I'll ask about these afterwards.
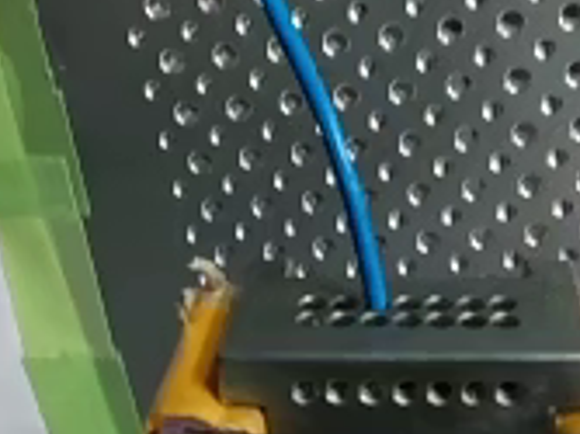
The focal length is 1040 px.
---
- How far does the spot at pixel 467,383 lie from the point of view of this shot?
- 114 millimeters
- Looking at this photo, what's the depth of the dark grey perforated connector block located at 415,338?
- 117 millimeters
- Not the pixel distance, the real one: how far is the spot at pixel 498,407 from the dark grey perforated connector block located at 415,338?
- 12 millimeters
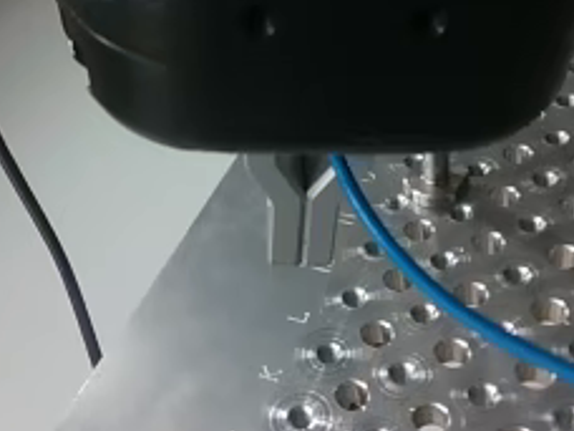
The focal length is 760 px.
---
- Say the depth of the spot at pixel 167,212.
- 1270 millimeters
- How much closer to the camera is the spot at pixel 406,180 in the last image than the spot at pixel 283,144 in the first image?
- 128 millimeters
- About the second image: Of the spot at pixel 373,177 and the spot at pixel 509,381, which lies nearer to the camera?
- The spot at pixel 509,381
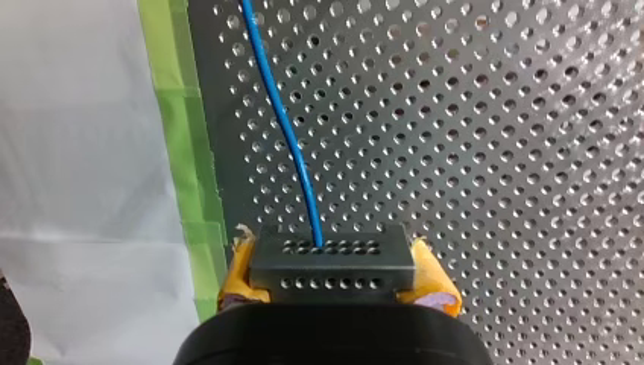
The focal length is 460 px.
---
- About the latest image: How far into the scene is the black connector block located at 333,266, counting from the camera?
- 113 millimeters
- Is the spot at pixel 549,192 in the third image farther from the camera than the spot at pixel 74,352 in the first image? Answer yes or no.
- No
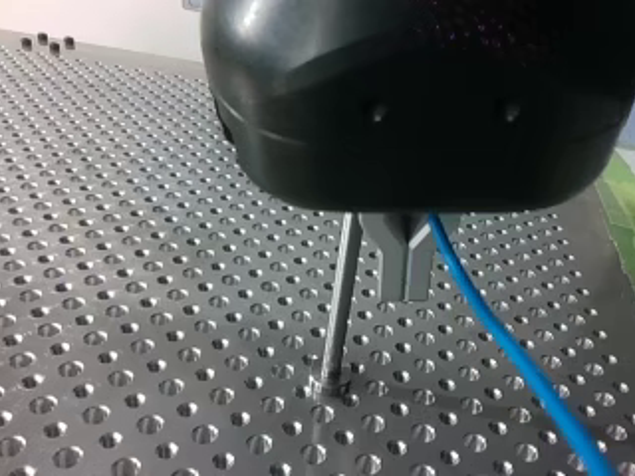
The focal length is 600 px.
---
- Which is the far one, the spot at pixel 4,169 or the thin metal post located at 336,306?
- The spot at pixel 4,169
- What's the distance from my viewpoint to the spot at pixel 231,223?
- 365 millimeters
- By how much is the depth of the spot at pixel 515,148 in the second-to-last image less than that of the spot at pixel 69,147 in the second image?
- 1104 millimeters
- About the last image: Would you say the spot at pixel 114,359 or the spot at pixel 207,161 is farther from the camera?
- The spot at pixel 207,161
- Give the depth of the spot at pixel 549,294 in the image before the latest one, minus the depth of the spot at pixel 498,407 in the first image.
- 286 millimeters
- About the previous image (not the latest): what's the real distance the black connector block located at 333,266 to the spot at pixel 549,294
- 354 millimeters
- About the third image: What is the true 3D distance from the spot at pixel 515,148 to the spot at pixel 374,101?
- 114 millimeters
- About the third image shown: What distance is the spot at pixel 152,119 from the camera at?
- 399 millimeters
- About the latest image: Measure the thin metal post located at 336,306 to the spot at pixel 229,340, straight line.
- 63 millimeters
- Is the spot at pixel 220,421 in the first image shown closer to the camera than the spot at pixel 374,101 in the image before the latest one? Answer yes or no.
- Yes
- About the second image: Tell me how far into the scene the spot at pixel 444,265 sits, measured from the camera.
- 226 millimeters
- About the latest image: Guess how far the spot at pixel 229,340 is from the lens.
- 268 millimeters
